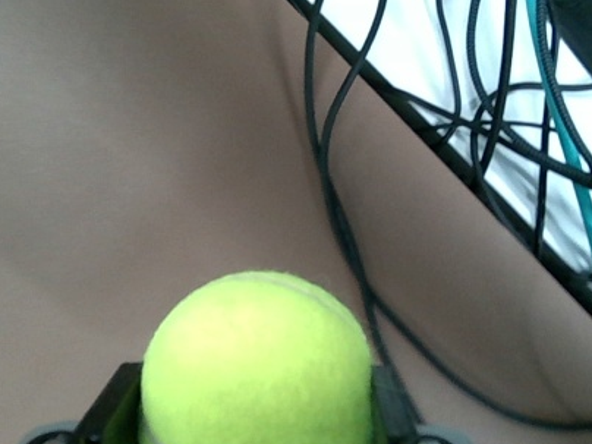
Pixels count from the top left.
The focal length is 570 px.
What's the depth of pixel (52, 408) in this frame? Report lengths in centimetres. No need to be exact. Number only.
28
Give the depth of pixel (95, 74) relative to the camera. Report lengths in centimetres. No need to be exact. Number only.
28
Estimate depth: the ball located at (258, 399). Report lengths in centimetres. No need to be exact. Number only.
13
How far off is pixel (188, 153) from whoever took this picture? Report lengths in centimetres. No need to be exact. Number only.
29
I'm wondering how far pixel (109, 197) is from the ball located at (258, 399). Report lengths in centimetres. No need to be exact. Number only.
18
